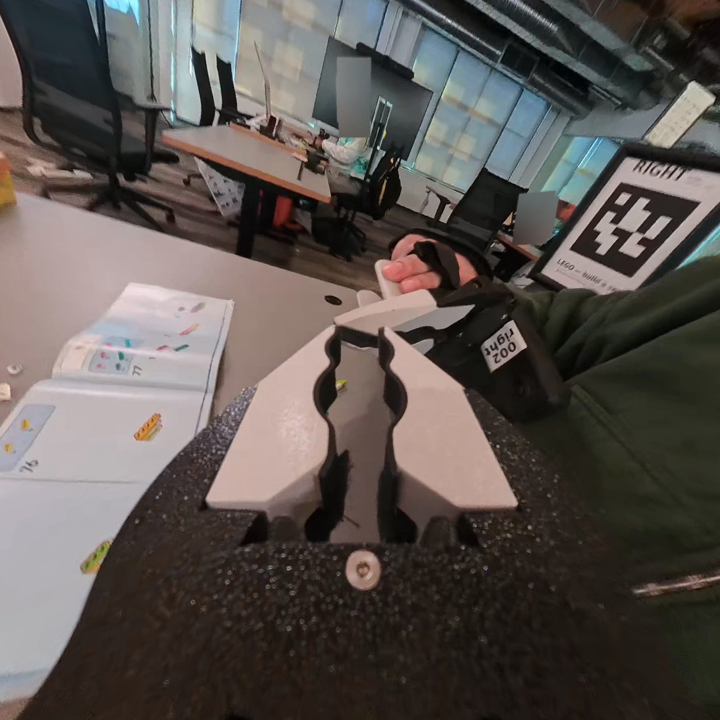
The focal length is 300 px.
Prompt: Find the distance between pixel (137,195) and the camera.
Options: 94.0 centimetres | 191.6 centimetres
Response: 191.6 centimetres

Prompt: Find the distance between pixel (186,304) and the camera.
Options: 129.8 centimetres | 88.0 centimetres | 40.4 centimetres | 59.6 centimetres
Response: 40.4 centimetres

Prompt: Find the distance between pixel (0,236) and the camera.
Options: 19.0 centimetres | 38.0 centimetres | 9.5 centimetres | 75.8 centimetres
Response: 38.0 centimetres

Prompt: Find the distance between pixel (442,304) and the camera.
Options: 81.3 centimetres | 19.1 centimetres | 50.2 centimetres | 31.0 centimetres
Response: 19.1 centimetres

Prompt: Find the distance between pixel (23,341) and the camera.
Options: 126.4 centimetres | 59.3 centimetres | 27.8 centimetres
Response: 27.8 centimetres

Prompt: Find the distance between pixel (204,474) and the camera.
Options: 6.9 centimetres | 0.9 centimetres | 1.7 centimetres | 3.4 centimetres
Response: 6.9 centimetres

